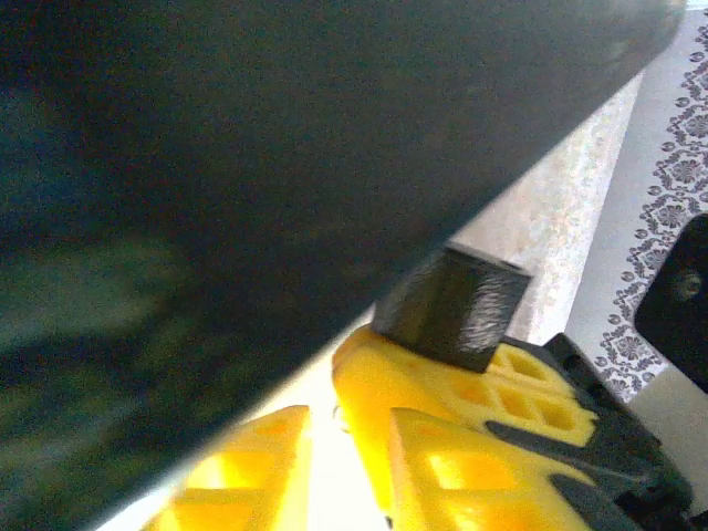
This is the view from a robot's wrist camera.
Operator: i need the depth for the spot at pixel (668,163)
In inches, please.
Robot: around 22.2 in
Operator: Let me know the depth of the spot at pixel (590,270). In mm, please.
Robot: around 599 mm
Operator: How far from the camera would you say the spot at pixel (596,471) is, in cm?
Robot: around 9.2 cm
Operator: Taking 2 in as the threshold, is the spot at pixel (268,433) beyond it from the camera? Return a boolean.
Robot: true
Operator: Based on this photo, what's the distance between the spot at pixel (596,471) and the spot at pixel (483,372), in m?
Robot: around 0.032 m
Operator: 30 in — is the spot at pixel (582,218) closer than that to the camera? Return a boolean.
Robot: true
